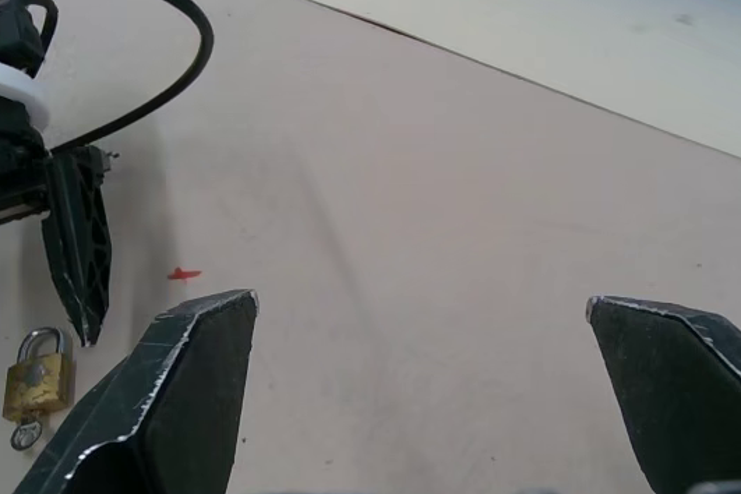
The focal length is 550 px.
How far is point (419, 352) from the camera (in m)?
0.221
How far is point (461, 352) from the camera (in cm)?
21.9
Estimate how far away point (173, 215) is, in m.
0.273
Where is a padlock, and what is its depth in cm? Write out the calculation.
Position in the image: (35, 380)
Opposite edges: (6, 386), (73, 392)
Span in the image = √((73 - 6)² + (392 - 386)²) = 67 px
Physical span ≈ 2.6 cm
Depth = focal length × physical span / span in the image = 550 × 2.6 / 67 = 21.3 cm
